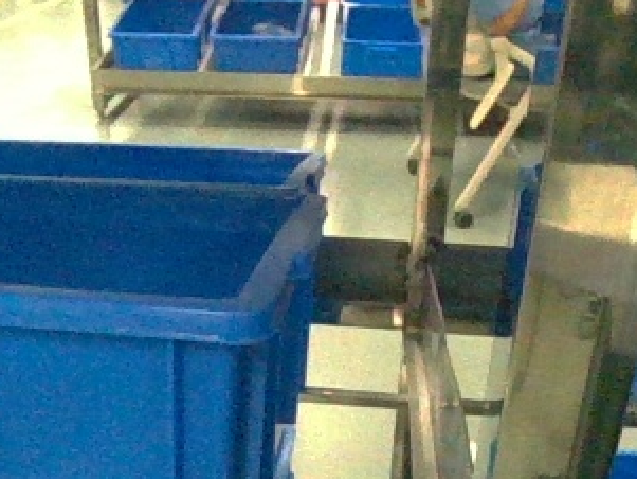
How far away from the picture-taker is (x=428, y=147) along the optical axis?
3.271ft

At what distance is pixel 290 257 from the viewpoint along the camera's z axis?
0.457 meters

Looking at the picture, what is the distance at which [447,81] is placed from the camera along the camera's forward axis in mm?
978

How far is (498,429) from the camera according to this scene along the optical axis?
0.267m

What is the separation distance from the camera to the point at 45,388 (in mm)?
378

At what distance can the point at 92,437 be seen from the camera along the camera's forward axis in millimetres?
382

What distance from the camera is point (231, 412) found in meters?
0.379
